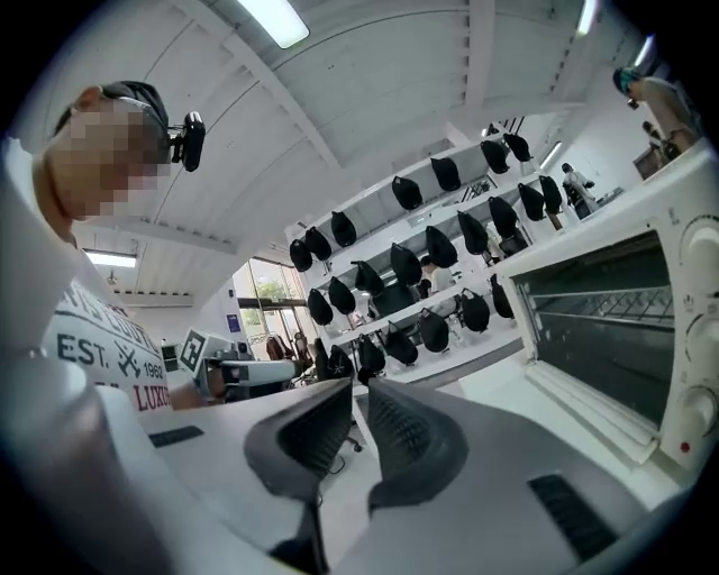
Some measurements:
1. Which object has the greater depth, the surface at x=226, y=290 or the surface at x=393, y=348?
surface at x=226, y=290
2. How far off is the surface at x=464, y=391 from whoever took this picture in m? Just the number.
0.390
3. Which has the larger distance to the camera, the surface at x=258, y=208 or the surface at x=416, y=202?
surface at x=258, y=208
4. Find the distance between the surface at x=422, y=339 and the camera. I need it in m. Just the number.
0.887
5. Does the surface at x=210, y=209 sit beyond the 0.9 metres mark from the camera? Reply YES or NO.
YES.
